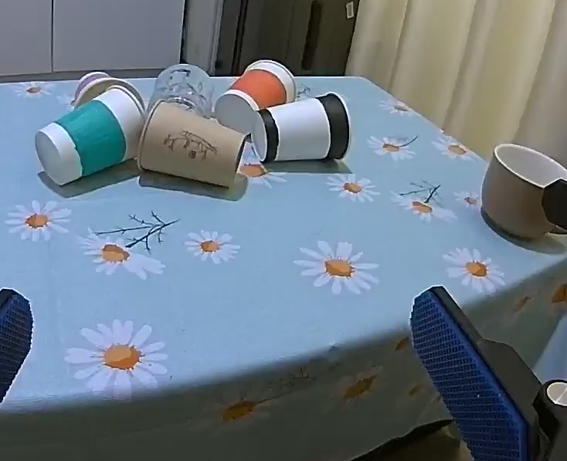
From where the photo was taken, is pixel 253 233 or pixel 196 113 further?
pixel 196 113

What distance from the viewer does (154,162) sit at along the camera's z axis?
418mm

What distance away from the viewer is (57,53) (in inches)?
59.86

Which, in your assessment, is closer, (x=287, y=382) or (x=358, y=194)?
(x=287, y=382)

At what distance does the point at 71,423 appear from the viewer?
243mm

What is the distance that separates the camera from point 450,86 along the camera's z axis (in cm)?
118.8

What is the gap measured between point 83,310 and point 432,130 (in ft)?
1.812

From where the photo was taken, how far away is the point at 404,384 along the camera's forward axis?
15.95 inches

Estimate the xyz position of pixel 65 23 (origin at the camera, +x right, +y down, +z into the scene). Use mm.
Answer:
(-777, -732, 1465)

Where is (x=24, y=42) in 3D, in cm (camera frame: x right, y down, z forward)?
(-92.7, -65.9, 143.6)

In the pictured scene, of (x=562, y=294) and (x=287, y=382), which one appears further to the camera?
(x=562, y=294)

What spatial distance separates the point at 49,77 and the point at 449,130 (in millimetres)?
1397

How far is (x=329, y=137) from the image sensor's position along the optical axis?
48.6 cm

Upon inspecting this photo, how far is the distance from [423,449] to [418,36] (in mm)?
1044

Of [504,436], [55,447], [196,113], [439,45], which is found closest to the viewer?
[504,436]

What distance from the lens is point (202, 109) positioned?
18.72 inches

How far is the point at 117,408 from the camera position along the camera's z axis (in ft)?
0.823

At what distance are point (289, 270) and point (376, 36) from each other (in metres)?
1.210

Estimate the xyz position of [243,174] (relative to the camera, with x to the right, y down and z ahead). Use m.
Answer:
(-0.040, -0.055, 0.474)

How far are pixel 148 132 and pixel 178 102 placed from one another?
74mm

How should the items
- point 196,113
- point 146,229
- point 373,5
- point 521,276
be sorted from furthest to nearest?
1. point 373,5
2. point 196,113
3. point 521,276
4. point 146,229

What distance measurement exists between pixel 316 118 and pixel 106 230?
0.240 metres

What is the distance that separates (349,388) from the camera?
0.357 metres
